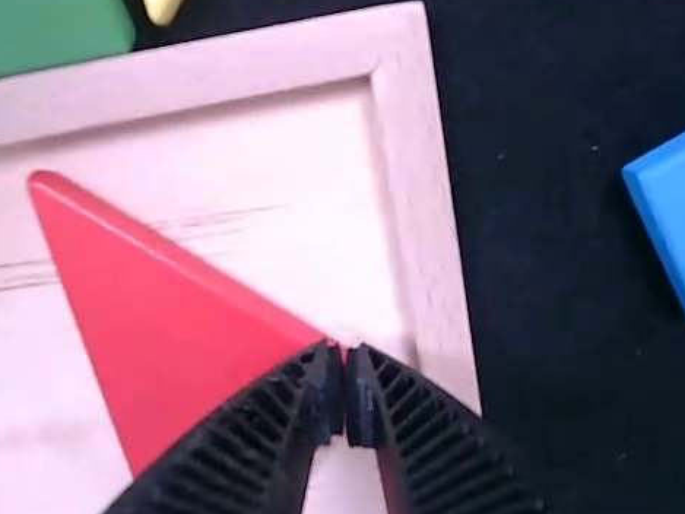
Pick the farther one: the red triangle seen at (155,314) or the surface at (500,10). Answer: the red triangle seen at (155,314)
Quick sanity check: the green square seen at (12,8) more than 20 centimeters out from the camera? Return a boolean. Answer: false
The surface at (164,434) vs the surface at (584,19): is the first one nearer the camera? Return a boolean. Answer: false
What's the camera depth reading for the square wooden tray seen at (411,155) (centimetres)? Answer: about 12.1 centimeters
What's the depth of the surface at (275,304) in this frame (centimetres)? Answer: about 13.6 centimeters
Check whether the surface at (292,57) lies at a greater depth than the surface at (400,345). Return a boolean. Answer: false
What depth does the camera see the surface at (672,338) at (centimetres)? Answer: about 13.4 centimeters
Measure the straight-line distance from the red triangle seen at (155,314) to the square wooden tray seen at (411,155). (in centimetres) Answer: about 5.9 centimeters
